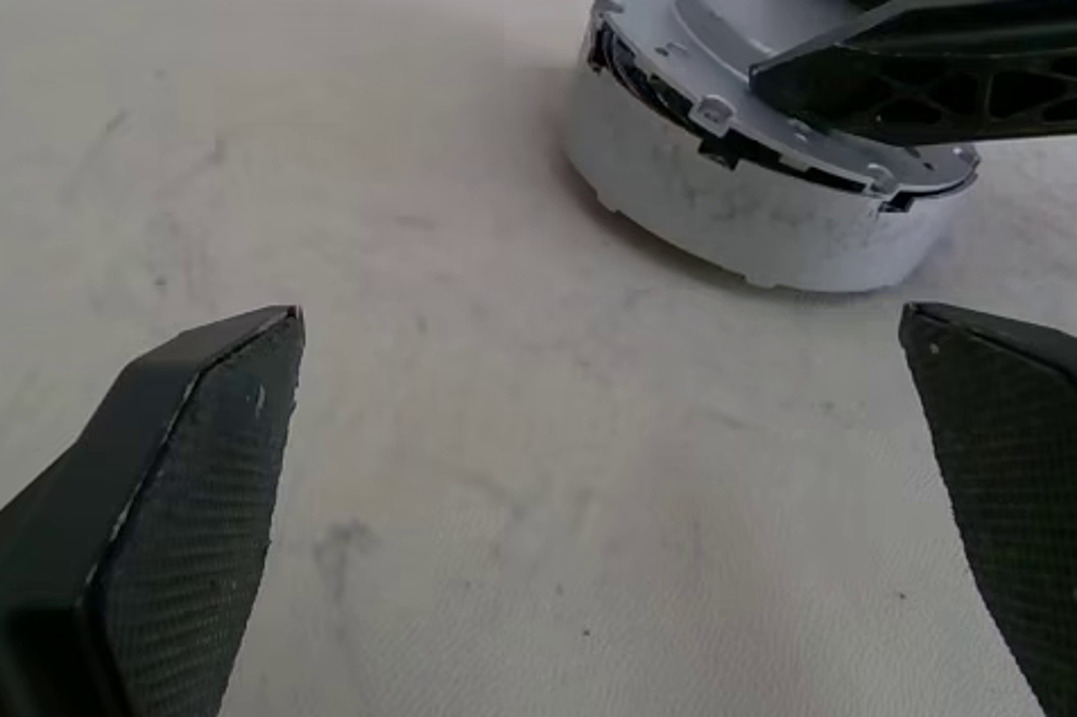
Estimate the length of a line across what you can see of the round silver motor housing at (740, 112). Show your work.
Actual size ≈ 8.3 cm
Edge pixels: (586, 35), (948, 216)
Size in the image = √((948 − 586)² + (216 − 35)²) = 405 px
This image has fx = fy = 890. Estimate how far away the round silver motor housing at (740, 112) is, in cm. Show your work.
Depth = focal length × actual size / size in the image = 890 × 8.3 / 405 = 18.2 cm
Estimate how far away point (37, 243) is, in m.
0.149
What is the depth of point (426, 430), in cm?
13.6
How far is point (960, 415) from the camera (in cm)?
9.0
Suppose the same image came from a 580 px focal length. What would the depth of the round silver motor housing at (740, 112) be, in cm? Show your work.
Depth = focal length × actual size / size in the image = 580 × 8.3 / 405 = 11.9 cm
